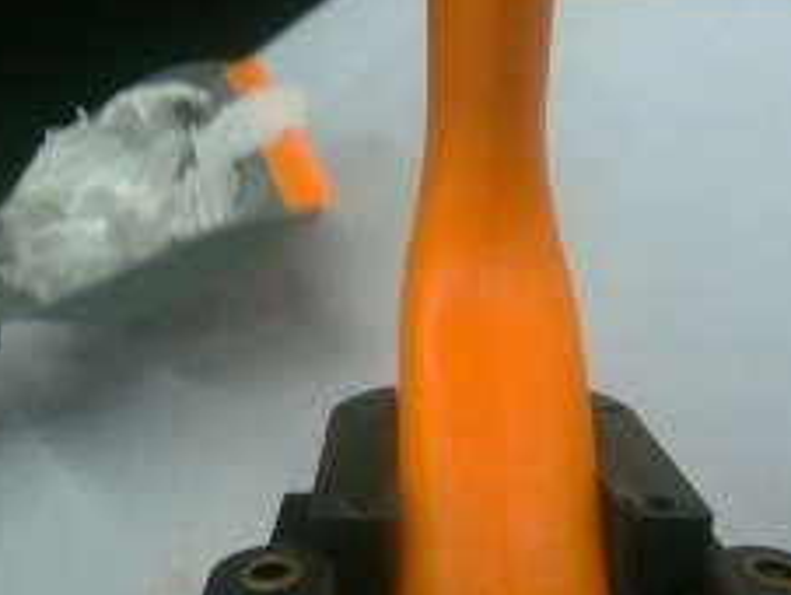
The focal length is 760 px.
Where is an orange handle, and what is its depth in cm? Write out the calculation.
Pixel: (502, 463)
Opposite edges: (400, 409), (589, 409)
Size in pixels = 589 − 400 = 189 px
Physical size ≈ 2.2 cm
Distance from the camera = focal length × physical size / size in pixels = 760 × 2.2 / 189 = 8.8 cm
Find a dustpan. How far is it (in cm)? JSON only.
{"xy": [127, 281], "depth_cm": 28.7}
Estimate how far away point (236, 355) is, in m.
0.341
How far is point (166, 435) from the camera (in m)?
0.321
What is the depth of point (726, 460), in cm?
22.2
